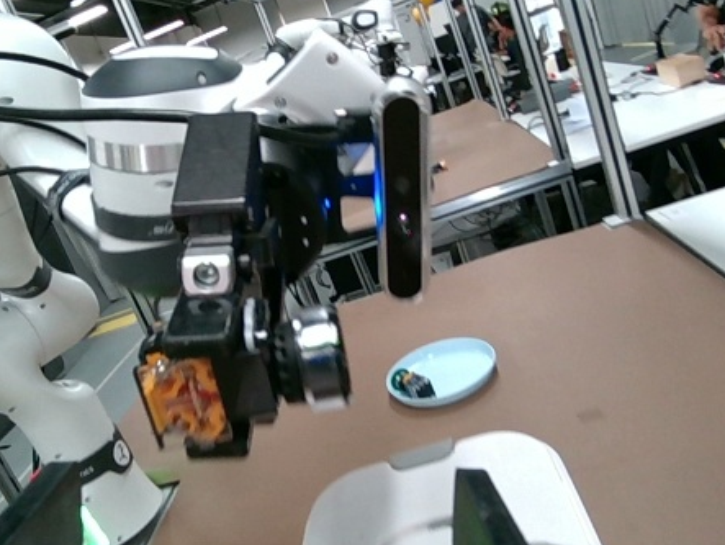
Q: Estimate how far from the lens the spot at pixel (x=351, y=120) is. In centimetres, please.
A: It's roughly 33.8 centimetres from the lens.
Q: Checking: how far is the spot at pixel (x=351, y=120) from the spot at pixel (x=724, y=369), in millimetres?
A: It comes to 726 millimetres.
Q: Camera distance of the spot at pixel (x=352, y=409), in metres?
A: The depth is 1.077 metres.
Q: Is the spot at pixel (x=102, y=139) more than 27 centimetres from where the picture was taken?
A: yes
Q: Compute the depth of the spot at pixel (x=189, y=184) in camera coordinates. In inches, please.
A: Maybe 11.9 inches.
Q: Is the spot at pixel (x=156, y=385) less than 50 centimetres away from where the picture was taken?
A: yes
